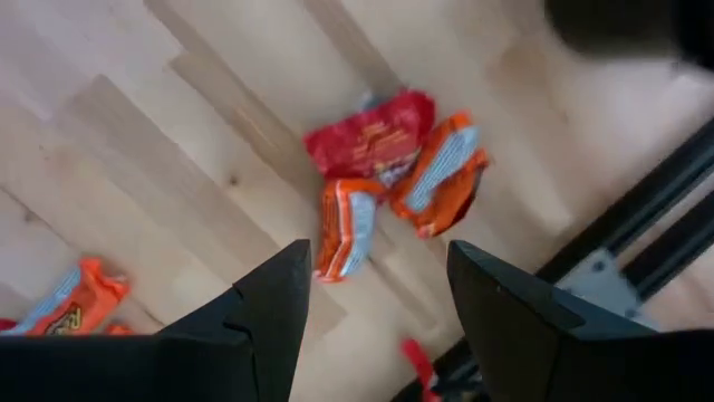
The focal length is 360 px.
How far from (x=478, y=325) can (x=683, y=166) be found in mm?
283

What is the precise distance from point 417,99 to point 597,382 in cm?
17.1

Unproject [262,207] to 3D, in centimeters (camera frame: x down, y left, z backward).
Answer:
(0.6, 6.0, -23.5)

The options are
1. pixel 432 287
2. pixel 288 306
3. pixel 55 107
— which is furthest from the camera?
pixel 432 287

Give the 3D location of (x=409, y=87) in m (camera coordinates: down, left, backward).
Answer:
(-0.071, -0.035, -0.233)

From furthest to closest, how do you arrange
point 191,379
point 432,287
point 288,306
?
1. point 432,287
2. point 288,306
3. point 191,379

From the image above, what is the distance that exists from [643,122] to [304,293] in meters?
0.300

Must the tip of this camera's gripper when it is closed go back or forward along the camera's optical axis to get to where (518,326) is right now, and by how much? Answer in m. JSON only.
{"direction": "back", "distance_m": 0.037}

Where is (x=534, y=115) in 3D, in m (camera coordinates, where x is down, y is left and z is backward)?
(-0.058, -0.126, -0.252)

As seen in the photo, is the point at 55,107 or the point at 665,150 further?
the point at 665,150

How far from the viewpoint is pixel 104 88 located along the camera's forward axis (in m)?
0.204

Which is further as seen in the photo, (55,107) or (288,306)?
(55,107)

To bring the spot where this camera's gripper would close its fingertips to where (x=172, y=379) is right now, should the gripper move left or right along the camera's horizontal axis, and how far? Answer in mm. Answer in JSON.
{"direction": "left", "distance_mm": 28}

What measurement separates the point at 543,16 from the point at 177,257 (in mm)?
287

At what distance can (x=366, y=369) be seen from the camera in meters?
0.275

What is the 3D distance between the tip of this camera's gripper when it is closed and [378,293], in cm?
16.2

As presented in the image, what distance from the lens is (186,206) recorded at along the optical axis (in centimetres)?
22.6

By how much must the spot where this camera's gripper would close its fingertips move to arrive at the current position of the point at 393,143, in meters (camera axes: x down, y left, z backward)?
(-0.050, -0.011, -0.099)

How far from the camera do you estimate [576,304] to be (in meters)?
0.069

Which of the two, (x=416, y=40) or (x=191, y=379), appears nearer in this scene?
(x=191, y=379)

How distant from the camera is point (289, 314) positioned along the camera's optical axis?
79 millimetres

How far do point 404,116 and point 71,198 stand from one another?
20.2 cm

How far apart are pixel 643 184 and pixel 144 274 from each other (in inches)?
14.38

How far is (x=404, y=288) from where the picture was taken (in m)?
0.266

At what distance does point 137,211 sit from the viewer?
22.2 centimetres

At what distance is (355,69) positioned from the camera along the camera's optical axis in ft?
0.738

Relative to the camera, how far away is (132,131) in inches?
8.33
